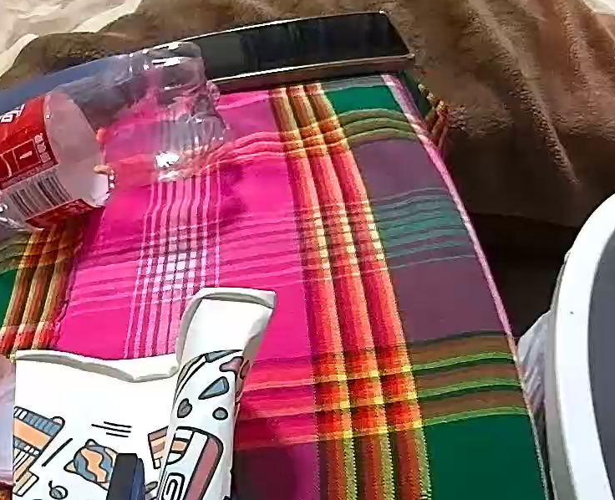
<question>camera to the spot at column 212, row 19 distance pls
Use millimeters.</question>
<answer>Approximately 469 millimetres</answer>
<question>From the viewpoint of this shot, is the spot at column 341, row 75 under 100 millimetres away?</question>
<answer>No</answer>
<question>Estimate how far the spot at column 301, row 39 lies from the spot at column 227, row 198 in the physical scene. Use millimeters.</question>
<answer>Approximately 152 millimetres</answer>
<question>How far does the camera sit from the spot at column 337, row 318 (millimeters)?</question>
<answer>Approximately 169 millimetres</answer>
